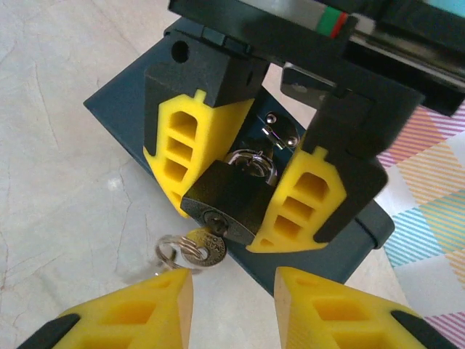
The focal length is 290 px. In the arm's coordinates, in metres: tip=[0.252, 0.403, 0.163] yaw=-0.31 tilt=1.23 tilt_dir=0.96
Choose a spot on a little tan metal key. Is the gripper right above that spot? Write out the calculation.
Little tan metal key: pixel (207, 248)
Going straight down, the gripper lands at: (85, 340)
Gap right in the picture ≈ -0.002 m
Gap up in the picture ≈ 0.016 m
Picture right, in the arm's axes = (cos(yaw), sin(yaw)) = (cos(-0.31), sin(-0.31)) = (0.952, -0.305)
Picture up, in the arm's axes = (-sin(yaw), cos(yaw)) = (0.305, 0.952)
Move = gap right × picture right + gap up × picture up = -0.002 × (0.952, -0.305) + 0.016 × (0.305, 0.952) = (0.003, 0.016) m
New position = tip + move = (0.252, 0.403) + (0.003, 0.016) = (0.255, 0.419) m
Distance to move = √(0.003² + 0.016²) = 0.016 m
Lined up (within 0.02 m)? 0.016 < 0.02, so yes
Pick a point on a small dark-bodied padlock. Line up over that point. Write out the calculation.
Small dark-bodied padlock: pixel (231, 198)
Going straight down, the gripper lands at: (85, 340)
Gap right in the picture ≈ -0.002 m
Gap up in the picture ≈ 0.032 m
Picture right, in the arm's axes = (cos(yaw), sin(yaw)) = (cos(-0.31), sin(-0.31)) = (0.952, -0.305)
Picture up, in the arm's axes = (-sin(yaw), cos(yaw)) = (0.305, 0.952)
Move = gap right × picture right + gap up × picture up = -0.002 × (0.952, -0.305) + 0.032 × (0.305, 0.952) = (0.008, 0.031) m
New position = tip + move = (0.252, 0.403) + (0.008, 0.031) = (0.260, 0.434) m
Distance to move = √(0.008² + 0.031²) = 0.032 m
Lined up before the move (within 0.02 m)? 0.032 ≥ 0.02, so no
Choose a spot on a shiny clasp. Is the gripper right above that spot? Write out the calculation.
Shiny clasp: pixel (280, 132)
Going straight down, the gripper lands at: (85, 340)
Gap right in the picture ≈ 0.020 m
Gap up in the picture ≈ 0.074 m
Picture right, in the arm's axes = (cos(yaw), sin(yaw)) = (cos(-0.31), sin(-0.31)) = (0.952, -0.305)
Picture up, in the arm's axes = (-sin(yaw), cos(yaw)) = (0.305, 0.952)
Move = gap right × picture right + gap up × picture up = 0.020 × (0.952, -0.305) + 0.074 × (0.305, 0.952) = (0.042, 0.064) m
New position = tip + move = (0.252, 0.403) + (0.042, 0.064) = (0.294, 0.467) m
Distance to move = √(0.042² + 0.064²) = 0.077 m
Lined up (within 0.02 m)? 0.077 ≥ 0.02, so no
